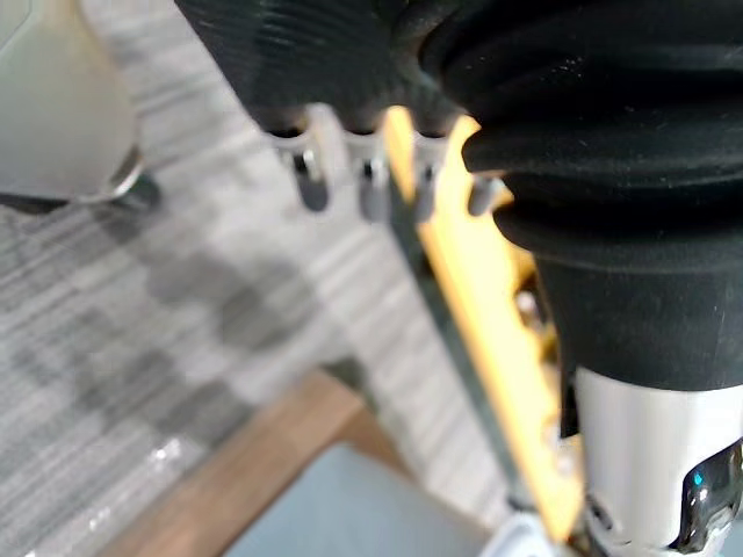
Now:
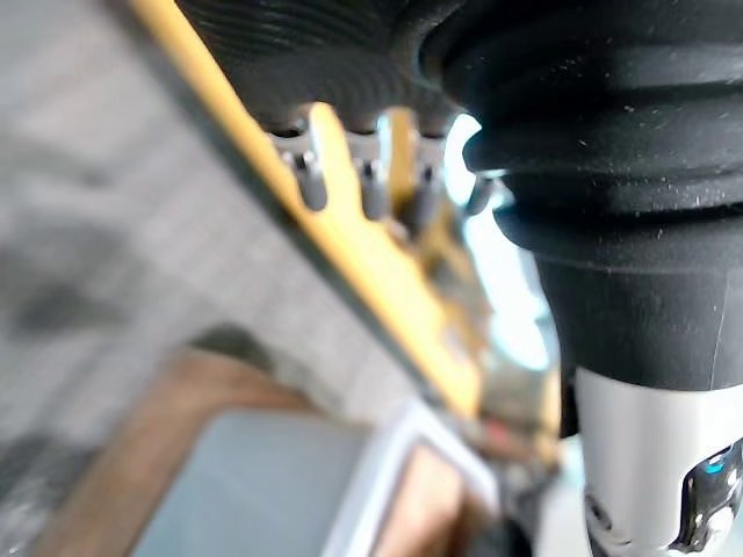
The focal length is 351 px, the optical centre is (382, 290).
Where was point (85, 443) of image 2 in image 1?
[220, 426]
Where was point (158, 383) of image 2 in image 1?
[286, 392]
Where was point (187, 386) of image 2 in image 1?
[309, 404]
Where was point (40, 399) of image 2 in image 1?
[204, 378]
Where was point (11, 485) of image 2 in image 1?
[159, 443]
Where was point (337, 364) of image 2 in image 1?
[432, 426]
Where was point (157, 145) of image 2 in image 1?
[343, 196]
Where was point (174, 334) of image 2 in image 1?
[309, 353]
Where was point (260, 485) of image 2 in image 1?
[359, 529]
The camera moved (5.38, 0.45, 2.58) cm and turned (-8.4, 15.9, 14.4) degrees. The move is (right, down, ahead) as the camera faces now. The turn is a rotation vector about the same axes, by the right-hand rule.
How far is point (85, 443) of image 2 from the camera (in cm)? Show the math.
Same point in image 1: (220, 426)
Lens distortion: small
With the camera's turn undone = (220, 426) rotated by (8.4, -15.9, -14.4) degrees = (137, 440)
Disparity in x = 137 − 85 = 52 px
Pixels from centre = 137 − 382 = -245 px
Depth = (focal length × move right − pixels from centre × move ahead) / disparity = (351 × 5.38 − (-245) × 2.58) / 52 = (1888.38 − (-632.1)) / 52 = 2520.48 / 52 = 48.5 cm
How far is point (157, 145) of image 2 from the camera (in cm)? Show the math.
Same point in image 1: (343, 196)
Lens distortion: small
With the camera's turn undone = (343, 196) rotated by (8.4, -15.9, -14.4) degrees = (201, 156)
Disparity in x = 201 − 157 = 44 px
Pixels from centre = 201 − 382 = -181 px
Depth = (focal length × move right − pixels from centre × move ahead) / disparity = (351 × 5.38 − (-181) × 2.58) / 44 = (1888.38 − (-466.98)) / 44 = 2355.36 / 44 = 53.5 cm
